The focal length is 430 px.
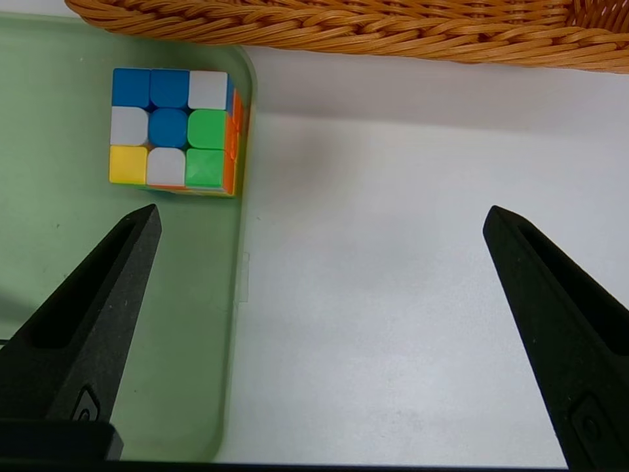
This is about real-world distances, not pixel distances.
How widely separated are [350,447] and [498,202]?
0.178 m

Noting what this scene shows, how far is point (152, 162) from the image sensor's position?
0.198 metres

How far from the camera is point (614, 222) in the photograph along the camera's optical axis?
28.1cm

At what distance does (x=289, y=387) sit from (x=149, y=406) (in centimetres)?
8.7

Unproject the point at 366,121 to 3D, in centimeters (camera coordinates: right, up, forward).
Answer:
(3.2, 7.1, 27.0)

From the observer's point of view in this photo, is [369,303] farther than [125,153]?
Yes

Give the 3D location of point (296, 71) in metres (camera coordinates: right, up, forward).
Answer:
(-0.012, 0.103, 0.268)

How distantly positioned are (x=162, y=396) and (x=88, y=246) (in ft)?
0.339

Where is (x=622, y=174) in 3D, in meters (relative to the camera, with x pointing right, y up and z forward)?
(0.194, 0.039, 0.283)

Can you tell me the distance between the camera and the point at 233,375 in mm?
258

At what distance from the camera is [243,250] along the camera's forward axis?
26.0 centimetres

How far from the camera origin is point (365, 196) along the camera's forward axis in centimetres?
26.9

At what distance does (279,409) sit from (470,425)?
119mm

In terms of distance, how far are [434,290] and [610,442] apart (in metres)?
0.193

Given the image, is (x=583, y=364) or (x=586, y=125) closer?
(x=583, y=364)

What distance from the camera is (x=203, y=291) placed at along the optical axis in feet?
0.846

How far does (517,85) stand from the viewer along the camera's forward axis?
0.280m

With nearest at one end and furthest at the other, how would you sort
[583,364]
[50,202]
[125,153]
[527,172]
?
[583,364] < [125,153] < [50,202] < [527,172]

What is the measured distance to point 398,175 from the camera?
27.1 centimetres

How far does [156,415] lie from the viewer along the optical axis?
0.254 meters

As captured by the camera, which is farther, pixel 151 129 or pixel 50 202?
pixel 50 202

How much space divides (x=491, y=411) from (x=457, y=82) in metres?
0.206

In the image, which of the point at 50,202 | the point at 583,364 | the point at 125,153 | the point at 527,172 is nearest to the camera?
the point at 583,364
